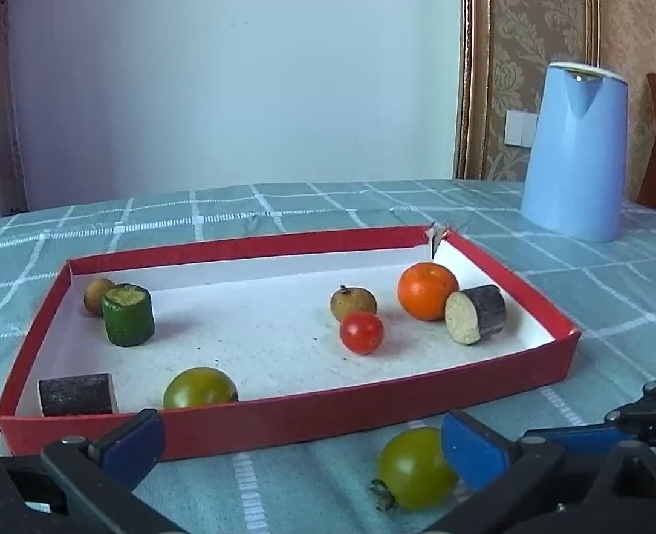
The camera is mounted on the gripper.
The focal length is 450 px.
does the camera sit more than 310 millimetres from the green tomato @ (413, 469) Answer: no
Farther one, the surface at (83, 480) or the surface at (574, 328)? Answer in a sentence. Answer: Out of the surface at (83, 480) and the surface at (574, 328), the one further from the camera is the surface at (574, 328).
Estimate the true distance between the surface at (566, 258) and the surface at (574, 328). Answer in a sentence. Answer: The surface at (566, 258) and the surface at (574, 328) are 245 millimetres apart.
